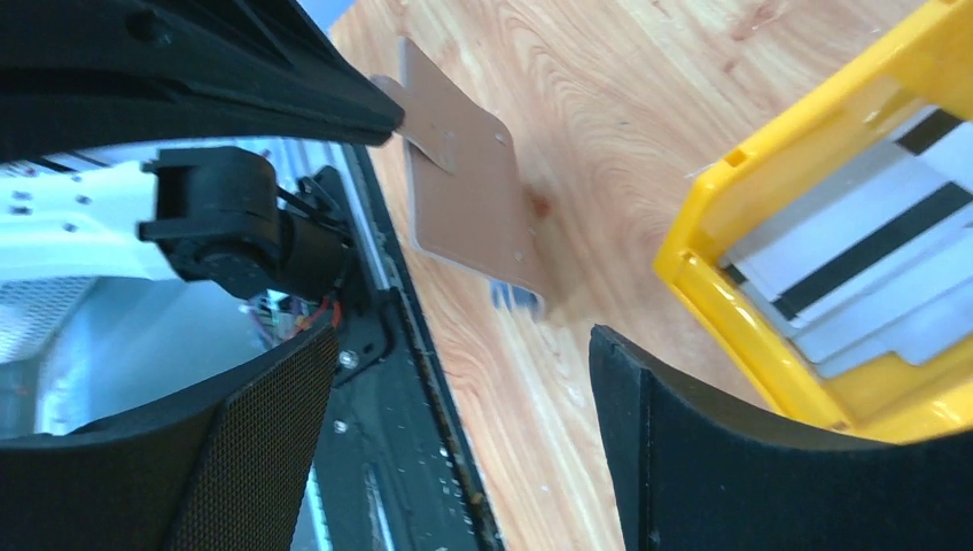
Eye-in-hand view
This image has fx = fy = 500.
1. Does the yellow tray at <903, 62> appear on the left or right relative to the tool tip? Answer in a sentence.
The side of the gripper that the yellow tray at <903, 62> is on is the right.
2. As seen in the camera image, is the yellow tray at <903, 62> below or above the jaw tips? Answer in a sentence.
In the camera image, the yellow tray at <903, 62> is above the jaw tips.
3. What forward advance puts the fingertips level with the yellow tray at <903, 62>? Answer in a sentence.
The approach depth from the fingertips to the yellow tray at <903, 62> is about 4.1 inches.
